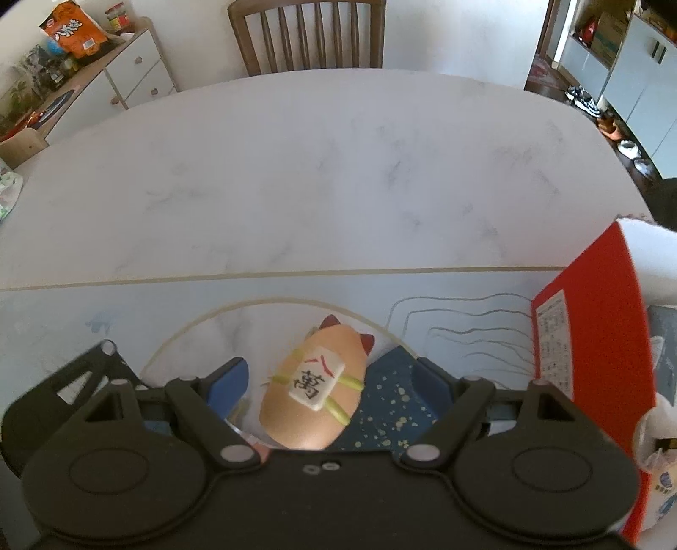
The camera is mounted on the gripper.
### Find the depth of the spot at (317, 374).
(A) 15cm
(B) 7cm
A

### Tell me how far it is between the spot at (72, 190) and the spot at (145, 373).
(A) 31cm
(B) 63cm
A

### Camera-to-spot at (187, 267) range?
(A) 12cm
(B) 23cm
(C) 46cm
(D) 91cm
B

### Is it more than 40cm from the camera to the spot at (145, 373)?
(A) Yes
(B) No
B

